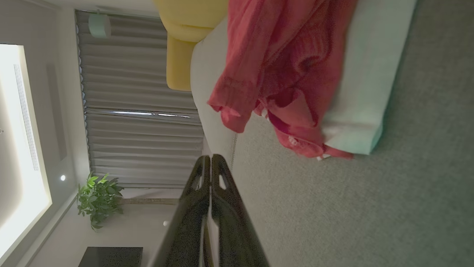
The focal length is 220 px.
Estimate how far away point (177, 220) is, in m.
0.068
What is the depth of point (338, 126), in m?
0.133
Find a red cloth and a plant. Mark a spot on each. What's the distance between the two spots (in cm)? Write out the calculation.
Red cloth: at (291, 5), depth: about 11.8 cm
Plant: at (98, 196), depth: about 326.6 cm
Difference across the image: about 189.8 cm
Depth difference = 326.6 - 11.8 = 314.8 cm
Straight-line distance = sqrt(difference across the image^2 + depth difference^2) = sqrt(189.8^2 + 314.8^2) = 367.6 cm
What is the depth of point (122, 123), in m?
3.762
